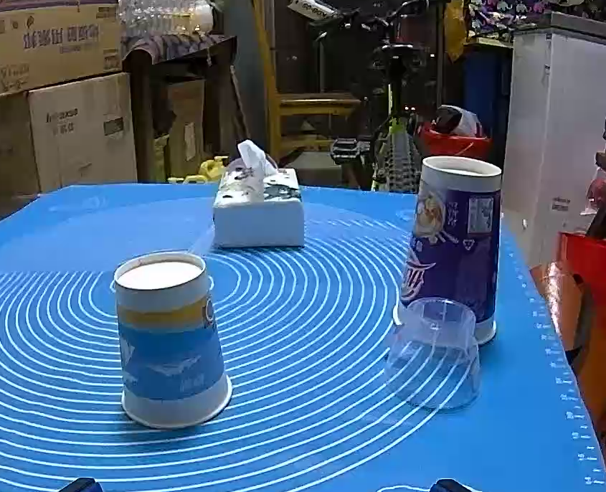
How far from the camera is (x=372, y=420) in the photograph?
0.281 metres

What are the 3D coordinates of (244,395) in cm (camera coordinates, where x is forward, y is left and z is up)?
(30.3, 3.4, -8.7)

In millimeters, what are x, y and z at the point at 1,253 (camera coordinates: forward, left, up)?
(542, 339, 6)

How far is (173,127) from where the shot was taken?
5.491 feet

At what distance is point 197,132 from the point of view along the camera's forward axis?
184.5 cm

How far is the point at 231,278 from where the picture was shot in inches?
17.95

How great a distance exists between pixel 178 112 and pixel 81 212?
1.116m

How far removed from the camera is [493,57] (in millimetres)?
1947

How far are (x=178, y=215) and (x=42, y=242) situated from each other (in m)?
0.163

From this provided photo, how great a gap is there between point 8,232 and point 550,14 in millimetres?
1346

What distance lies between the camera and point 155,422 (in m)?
0.271

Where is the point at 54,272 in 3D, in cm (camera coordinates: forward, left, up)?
(47.7, 23.8, -1.8)

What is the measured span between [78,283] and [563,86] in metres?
1.315

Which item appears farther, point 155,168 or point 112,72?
point 155,168

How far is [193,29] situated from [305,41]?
54.31 inches

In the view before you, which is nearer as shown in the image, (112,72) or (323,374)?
(323,374)

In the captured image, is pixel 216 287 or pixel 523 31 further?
pixel 523 31

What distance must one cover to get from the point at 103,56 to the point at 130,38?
0.443 ft

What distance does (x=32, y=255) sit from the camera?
52.5cm

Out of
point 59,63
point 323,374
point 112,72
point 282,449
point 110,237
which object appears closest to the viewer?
point 282,449

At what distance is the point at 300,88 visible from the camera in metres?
2.996

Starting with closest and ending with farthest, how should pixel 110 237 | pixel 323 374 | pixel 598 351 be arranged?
pixel 323 374, pixel 110 237, pixel 598 351

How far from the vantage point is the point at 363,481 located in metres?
0.238
